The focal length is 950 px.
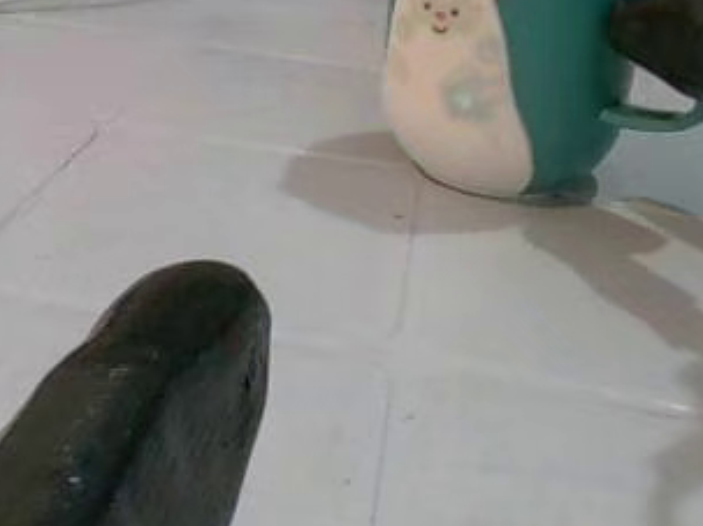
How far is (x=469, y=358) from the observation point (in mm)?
212

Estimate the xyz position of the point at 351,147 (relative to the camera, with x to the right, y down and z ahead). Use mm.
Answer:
(1, -39, 325)

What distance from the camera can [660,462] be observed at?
18.0 cm

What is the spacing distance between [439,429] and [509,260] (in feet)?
0.26

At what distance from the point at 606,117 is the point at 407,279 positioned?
0.267 ft

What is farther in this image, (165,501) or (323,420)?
(323,420)

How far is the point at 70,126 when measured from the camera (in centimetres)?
33.0

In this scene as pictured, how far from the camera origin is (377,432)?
187 mm

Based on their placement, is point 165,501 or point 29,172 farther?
point 29,172

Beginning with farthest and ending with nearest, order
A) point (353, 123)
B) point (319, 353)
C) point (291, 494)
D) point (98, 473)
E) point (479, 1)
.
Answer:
point (353, 123), point (479, 1), point (319, 353), point (291, 494), point (98, 473)

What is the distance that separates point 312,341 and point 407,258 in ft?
0.16

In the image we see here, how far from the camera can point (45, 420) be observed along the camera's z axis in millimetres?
73

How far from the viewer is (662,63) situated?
0.24m

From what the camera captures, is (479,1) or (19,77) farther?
(19,77)

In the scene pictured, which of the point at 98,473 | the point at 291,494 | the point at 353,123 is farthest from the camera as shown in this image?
the point at 353,123

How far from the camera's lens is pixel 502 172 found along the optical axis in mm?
278

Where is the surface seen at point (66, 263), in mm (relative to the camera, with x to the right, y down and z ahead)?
(-69, 0, 246)

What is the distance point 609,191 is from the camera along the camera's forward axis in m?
0.30

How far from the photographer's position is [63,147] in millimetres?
313

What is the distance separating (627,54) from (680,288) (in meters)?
0.07

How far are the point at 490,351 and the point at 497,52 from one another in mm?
91

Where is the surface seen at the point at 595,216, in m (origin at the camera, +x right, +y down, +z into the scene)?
(0.074, -0.014, 0.282)

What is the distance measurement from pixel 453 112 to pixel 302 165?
5.7 centimetres
